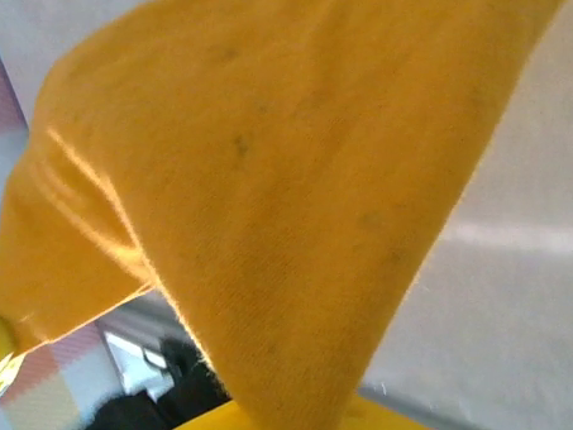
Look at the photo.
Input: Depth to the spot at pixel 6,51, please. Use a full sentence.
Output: The camera is separated from the spot at pixel 6,51 by 23.0 inches.
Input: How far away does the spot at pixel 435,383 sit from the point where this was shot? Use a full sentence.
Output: Looking through the camera, the spot at pixel 435,383 is about 13.1 inches away.
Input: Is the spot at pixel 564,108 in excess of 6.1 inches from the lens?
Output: Yes
